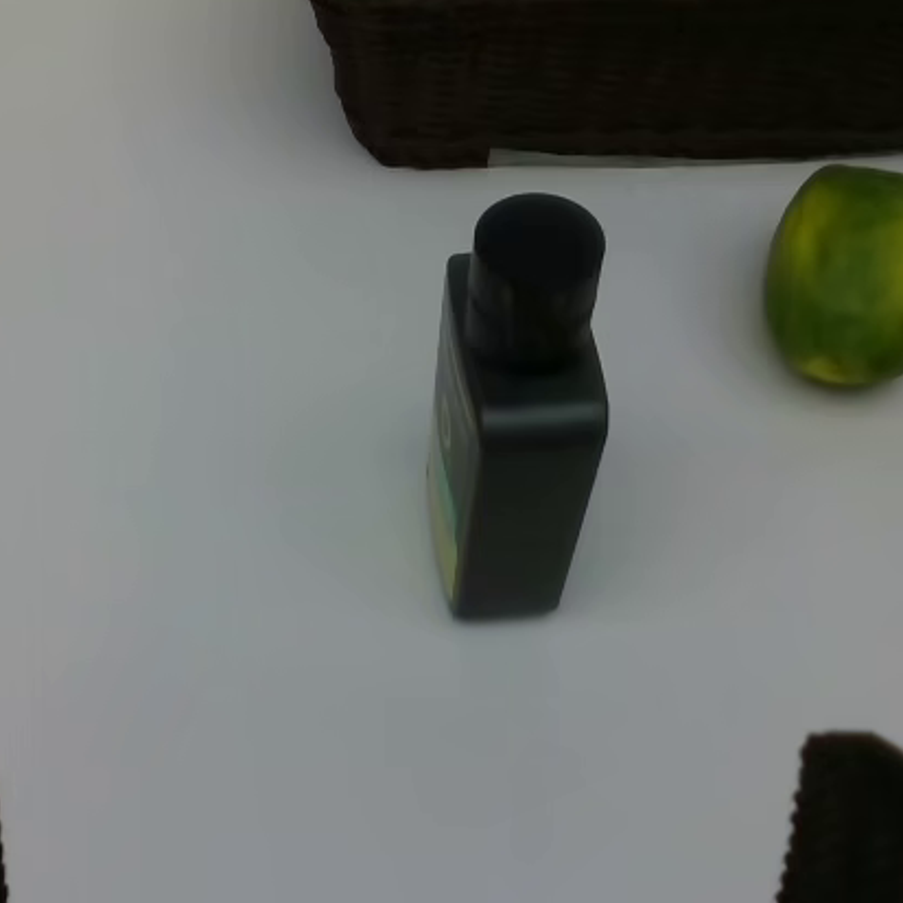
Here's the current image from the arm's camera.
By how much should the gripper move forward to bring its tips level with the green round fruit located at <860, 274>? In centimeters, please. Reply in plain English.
Counting only the direction the gripper points, the green round fruit located at <860, 274> is ahead of the jaw tips by 32.0 cm.

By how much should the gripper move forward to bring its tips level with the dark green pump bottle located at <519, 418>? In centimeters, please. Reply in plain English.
Counting only the direction the gripper points, the dark green pump bottle located at <519, 418> is ahead of the jaw tips by 20.9 cm.

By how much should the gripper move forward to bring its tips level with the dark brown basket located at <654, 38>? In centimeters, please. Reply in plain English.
Counting only the direction the gripper points, the dark brown basket located at <654, 38> is ahead of the jaw tips by 38.8 cm.

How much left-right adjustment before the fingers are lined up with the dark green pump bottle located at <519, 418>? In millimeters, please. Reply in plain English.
Measured sideways from the fingers, the position of the dark green pump bottle located at <519, 418> is 38 mm to the right.

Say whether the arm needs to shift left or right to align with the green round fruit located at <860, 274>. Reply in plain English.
Relative to my fingers, the green round fruit located at <860, 274> is on my right.

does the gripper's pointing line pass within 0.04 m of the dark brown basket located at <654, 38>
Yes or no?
no

